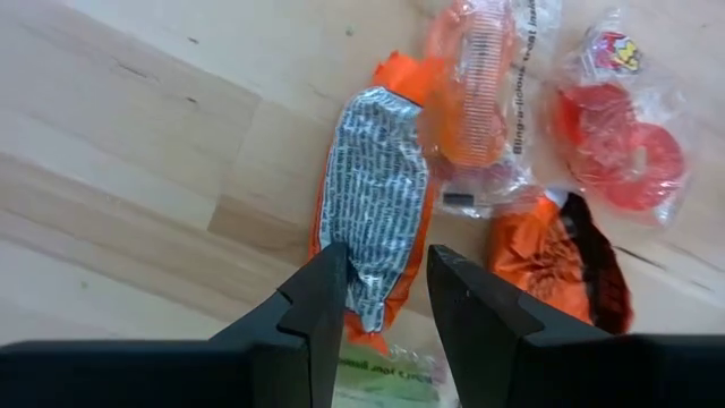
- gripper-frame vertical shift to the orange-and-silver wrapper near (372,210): 0.8 inches up
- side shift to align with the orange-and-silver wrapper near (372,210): 0.3 inches to the left
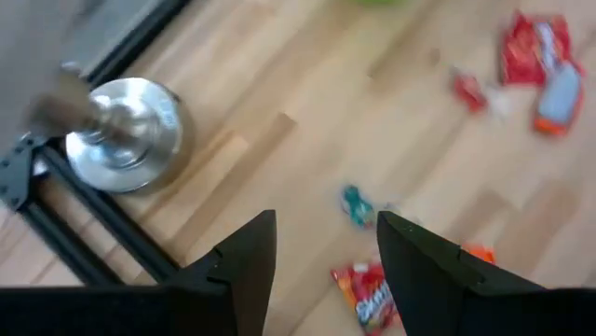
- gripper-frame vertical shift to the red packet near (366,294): 6.1 inches down
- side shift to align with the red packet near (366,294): 2.1 inches to the right
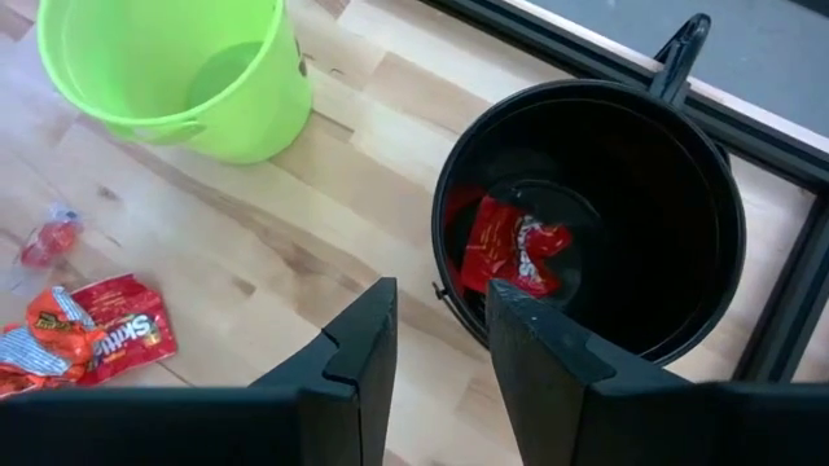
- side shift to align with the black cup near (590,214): 4.7 inches to the right
